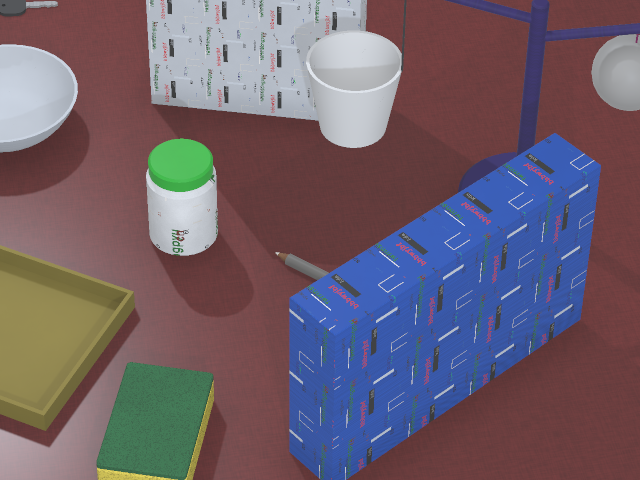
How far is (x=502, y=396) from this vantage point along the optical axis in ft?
6.230

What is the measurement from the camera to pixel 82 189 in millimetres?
2075

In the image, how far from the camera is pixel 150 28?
2095 millimetres

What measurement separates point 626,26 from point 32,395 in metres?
0.595

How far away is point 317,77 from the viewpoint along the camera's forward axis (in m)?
2.005

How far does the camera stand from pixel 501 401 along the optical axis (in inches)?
74.61

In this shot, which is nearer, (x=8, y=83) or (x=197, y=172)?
(x=197, y=172)

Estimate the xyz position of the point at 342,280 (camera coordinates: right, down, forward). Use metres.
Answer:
(0.017, 0.031, 1.735)

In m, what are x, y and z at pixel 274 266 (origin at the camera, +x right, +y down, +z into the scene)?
(-0.041, 0.024, 2.007)

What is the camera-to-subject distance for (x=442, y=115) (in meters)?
2.155

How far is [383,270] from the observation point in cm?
174.4

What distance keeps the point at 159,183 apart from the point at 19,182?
0.614 ft

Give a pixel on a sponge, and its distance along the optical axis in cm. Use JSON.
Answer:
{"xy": [156, 424], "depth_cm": 183.0}

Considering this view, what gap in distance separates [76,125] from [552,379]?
1.765ft

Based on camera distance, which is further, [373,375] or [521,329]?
[521,329]

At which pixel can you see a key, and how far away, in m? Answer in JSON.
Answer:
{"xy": [22, 6], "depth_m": 2.261}

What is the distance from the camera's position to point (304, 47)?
2.085 metres

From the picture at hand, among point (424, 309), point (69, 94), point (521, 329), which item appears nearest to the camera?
point (424, 309)

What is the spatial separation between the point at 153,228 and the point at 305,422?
0.945 feet
